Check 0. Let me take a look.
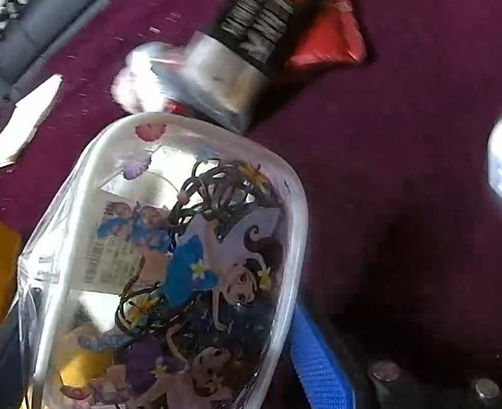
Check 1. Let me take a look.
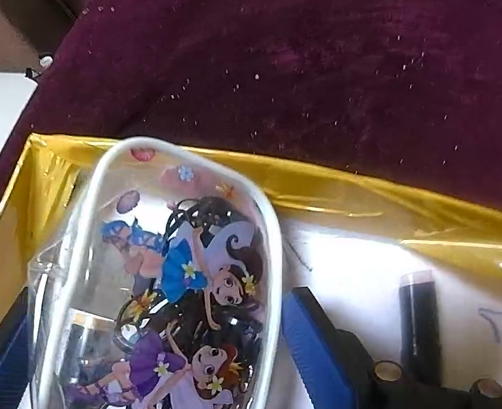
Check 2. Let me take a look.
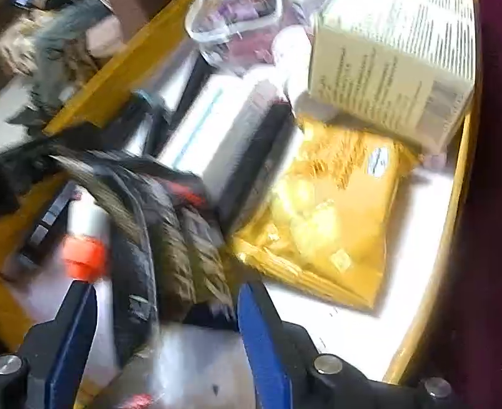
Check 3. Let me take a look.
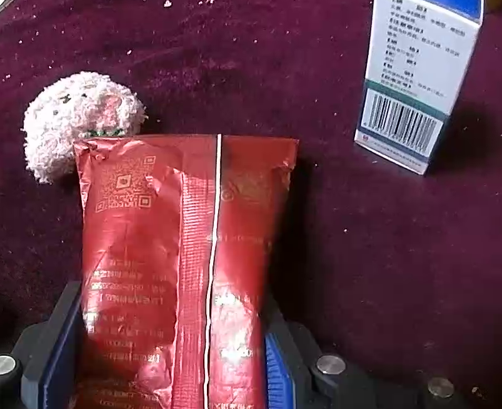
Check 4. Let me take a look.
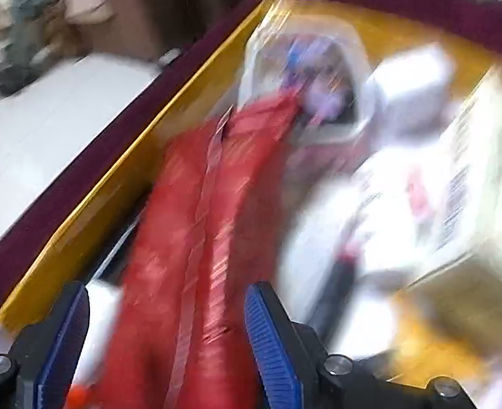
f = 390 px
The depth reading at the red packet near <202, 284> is 141 millimetres.
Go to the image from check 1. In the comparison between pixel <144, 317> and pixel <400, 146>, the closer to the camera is pixel <144, 317>.
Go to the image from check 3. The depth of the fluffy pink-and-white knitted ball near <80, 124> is 153 millimetres.
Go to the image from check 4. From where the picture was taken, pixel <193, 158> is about 174 millimetres away.
